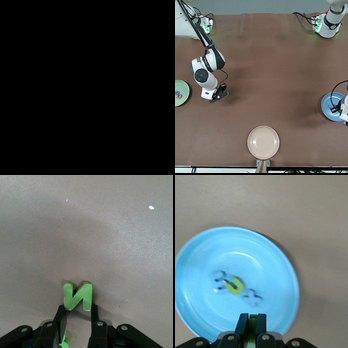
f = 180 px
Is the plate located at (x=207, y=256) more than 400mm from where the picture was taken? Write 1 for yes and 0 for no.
0
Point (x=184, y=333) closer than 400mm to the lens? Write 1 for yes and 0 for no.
1
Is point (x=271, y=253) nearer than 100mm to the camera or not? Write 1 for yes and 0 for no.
0
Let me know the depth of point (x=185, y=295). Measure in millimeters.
295mm
